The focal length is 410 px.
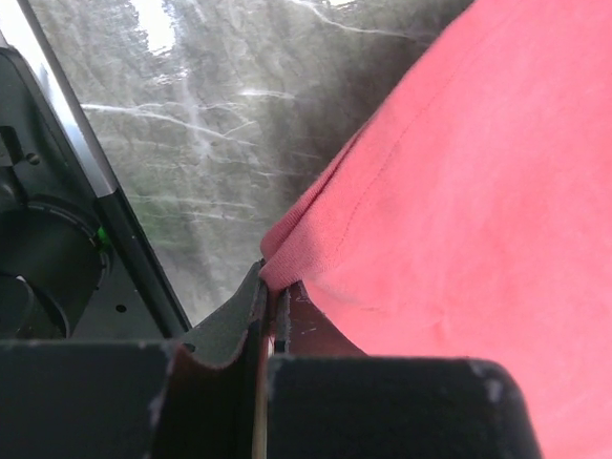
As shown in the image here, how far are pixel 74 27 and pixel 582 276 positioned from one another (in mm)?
340

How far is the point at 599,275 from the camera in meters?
0.290

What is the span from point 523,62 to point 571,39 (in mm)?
25

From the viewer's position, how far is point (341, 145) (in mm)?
224

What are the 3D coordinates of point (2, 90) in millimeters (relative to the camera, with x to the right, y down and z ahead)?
(-140, -64, 183)

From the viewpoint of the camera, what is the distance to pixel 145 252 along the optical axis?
0.797 feet

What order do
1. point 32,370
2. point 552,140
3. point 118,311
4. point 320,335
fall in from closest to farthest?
1. point 32,370
2. point 320,335
3. point 552,140
4. point 118,311

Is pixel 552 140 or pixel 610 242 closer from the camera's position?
pixel 552 140

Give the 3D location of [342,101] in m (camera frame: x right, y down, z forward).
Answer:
(0.019, -0.066, 0.212)

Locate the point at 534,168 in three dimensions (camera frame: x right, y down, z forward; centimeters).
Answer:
(13.2, -3.5, 23.8)

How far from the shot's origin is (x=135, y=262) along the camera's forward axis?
245mm

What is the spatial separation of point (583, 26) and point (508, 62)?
39 millimetres

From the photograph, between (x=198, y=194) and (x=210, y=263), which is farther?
(x=210, y=263)

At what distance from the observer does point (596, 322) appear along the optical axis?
31.3cm

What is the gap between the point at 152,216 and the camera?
0.232 meters

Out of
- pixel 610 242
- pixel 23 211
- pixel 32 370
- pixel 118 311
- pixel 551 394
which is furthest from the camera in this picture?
pixel 551 394

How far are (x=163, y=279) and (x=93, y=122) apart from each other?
10.3 centimetres

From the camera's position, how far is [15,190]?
0.206 meters

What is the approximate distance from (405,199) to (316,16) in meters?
0.101

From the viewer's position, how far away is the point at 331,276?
235 millimetres

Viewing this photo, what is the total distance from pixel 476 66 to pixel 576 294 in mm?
197

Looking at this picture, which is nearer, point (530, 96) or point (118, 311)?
point (530, 96)

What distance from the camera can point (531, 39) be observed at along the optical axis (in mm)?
196
